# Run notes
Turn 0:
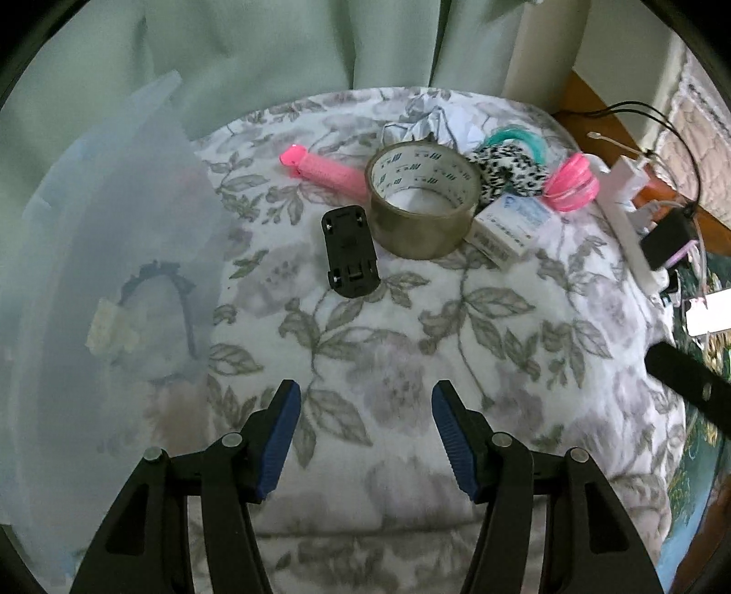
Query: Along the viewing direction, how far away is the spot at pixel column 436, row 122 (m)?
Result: 0.180 m
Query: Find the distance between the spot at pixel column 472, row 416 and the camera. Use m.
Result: 0.087 m
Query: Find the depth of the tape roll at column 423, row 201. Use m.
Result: 0.228 m
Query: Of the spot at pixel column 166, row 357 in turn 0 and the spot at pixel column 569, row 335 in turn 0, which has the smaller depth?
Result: The spot at pixel column 166, row 357 in turn 0
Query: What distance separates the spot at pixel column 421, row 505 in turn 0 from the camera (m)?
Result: 0.141 m
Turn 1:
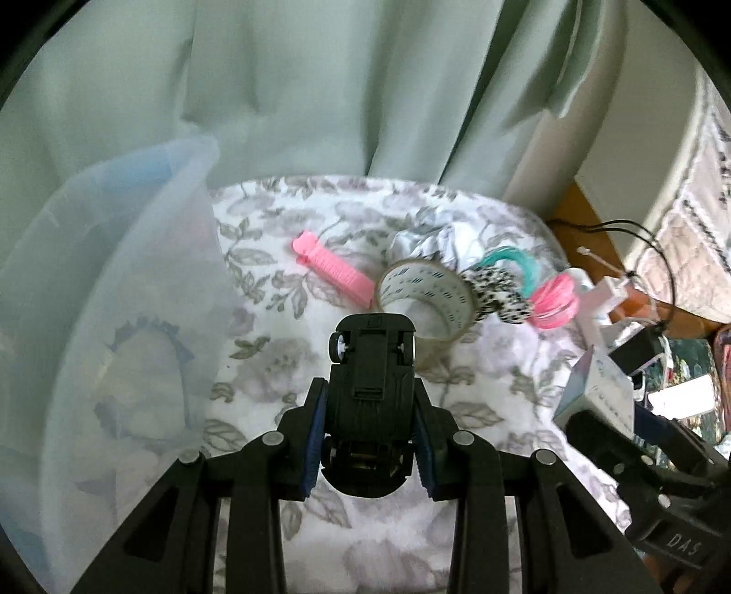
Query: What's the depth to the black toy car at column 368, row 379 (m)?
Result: 0.105 m
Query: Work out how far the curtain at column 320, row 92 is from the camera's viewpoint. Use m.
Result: 0.257 m
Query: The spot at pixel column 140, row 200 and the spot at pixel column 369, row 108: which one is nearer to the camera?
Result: The spot at pixel column 140, row 200
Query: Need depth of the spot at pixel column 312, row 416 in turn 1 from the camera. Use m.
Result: 0.091 m
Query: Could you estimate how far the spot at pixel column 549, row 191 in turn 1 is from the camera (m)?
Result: 0.357 m
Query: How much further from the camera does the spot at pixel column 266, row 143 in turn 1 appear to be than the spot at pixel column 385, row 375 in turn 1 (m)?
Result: 0.207 m
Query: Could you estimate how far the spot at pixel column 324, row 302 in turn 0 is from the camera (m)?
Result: 0.203 m
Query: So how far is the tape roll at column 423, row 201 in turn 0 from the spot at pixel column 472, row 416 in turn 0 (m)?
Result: 0.195 m
